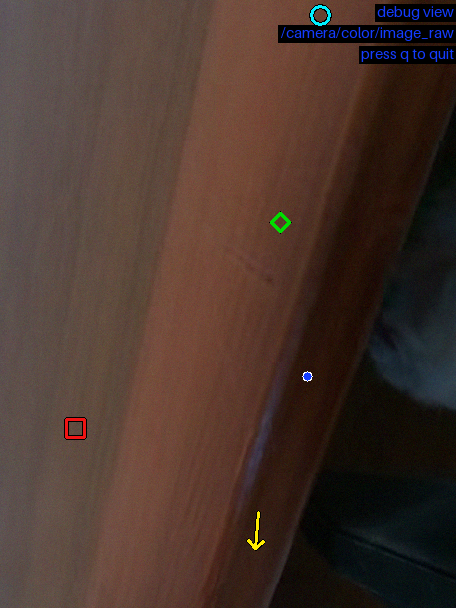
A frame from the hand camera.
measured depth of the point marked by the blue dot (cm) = 8
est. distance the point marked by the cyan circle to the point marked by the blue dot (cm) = 4
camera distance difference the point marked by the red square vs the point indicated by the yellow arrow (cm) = 6
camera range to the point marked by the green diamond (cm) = 8
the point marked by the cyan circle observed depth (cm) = 8
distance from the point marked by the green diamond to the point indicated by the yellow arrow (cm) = 4
